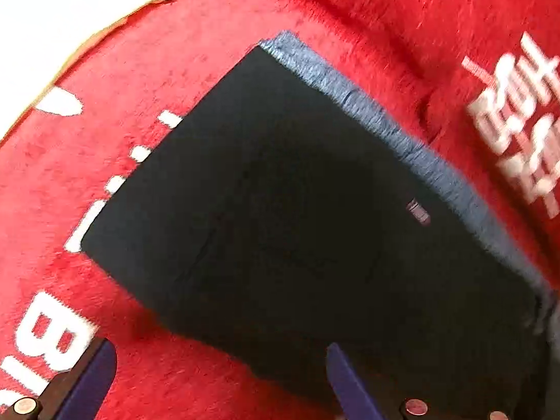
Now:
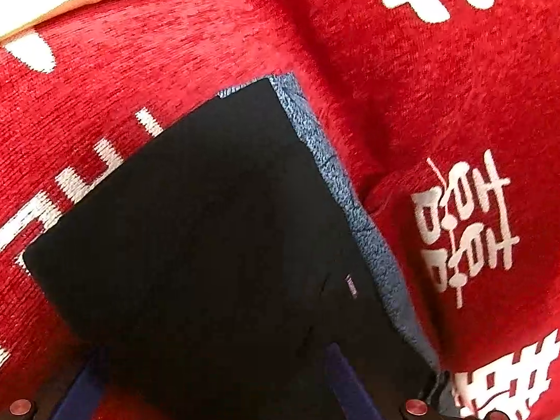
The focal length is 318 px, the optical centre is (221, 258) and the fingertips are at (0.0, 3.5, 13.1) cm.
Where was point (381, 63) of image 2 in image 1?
out of view
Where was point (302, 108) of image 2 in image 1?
[306, 58]
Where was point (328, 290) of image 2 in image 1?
[391, 221]
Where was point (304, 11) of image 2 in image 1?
out of view
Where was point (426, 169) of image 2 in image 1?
[468, 75]
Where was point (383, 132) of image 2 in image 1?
[410, 52]
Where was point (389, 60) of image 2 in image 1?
out of view
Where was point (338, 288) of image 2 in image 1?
[403, 217]
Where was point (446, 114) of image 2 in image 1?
[457, 12]
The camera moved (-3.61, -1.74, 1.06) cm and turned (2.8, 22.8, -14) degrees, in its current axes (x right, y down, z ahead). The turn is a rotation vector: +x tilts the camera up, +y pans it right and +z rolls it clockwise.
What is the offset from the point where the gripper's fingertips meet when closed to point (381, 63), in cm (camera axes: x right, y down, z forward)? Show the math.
Same point in image 1: out of view, so can't triangulate
Estimated depth ≈ 20.2 cm
Right of the camera ≈ 13.2 cm
Down from the camera ≈ -16.1 cm
From the fingertips = (right, down, depth) − fingertips = (13.2, -16.1, 20.2) − (0.0, 3.5, 13.1) = (13.2, -19.6, 7.1) cm
Between the fingers? no
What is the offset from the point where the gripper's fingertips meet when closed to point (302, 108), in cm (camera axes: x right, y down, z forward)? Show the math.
Same point in image 1: (306, 58)
Lens distortion: too large to triangulate
Estimated depth ≈ 16.8 cm
Right of the camera ≈ 4.8 cm
Down from the camera ≈ -8.8 cm
From the fingertips = (right, down, depth) − fingertips = (4.8, -8.8, 16.8) − (0.0, 3.5, 13.1) = (4.8, -12.3, 3.7) cm
Between the fingers? no
